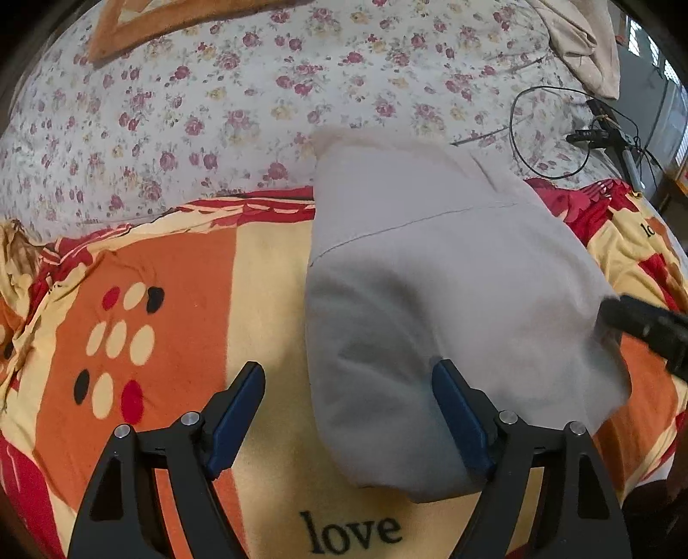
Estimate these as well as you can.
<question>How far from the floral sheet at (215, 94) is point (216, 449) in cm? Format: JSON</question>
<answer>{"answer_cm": 39.3}</answer>
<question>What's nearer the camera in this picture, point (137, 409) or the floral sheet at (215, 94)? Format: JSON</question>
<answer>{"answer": "point (137, 409)"}</answer>
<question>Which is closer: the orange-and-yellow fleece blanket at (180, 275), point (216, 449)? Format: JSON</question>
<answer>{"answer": "point (216, 449)"}</answer>
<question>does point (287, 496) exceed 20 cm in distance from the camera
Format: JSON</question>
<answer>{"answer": false}</answer>
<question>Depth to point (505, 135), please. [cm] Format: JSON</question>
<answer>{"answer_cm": 33.2}</answer>
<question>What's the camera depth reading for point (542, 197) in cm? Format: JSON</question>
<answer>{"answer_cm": 31.2}</answer>
